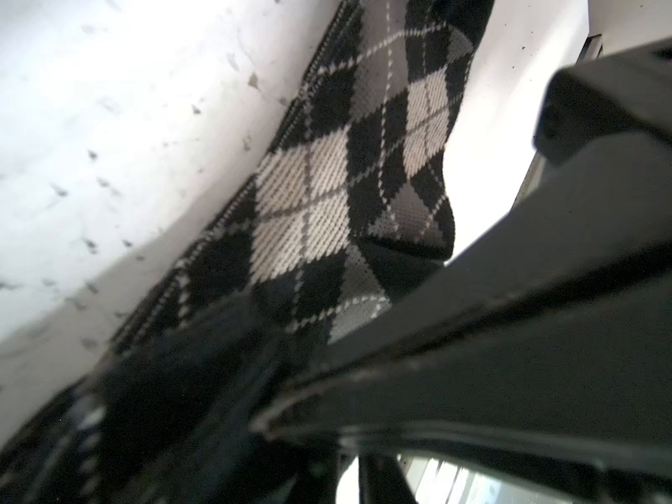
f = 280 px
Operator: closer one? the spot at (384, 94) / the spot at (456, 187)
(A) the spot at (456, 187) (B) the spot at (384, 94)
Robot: B
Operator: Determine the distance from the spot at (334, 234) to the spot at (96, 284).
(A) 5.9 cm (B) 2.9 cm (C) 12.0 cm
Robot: A
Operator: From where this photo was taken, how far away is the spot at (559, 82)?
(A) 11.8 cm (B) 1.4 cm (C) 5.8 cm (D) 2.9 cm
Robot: C
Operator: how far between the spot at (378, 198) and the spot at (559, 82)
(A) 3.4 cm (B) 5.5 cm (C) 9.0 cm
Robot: B
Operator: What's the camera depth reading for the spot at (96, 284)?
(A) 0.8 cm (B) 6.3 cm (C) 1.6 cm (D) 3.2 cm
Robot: B
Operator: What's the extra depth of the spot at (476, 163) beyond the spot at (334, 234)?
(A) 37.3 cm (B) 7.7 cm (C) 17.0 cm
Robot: B
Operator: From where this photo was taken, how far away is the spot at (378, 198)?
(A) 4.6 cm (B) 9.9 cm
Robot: B
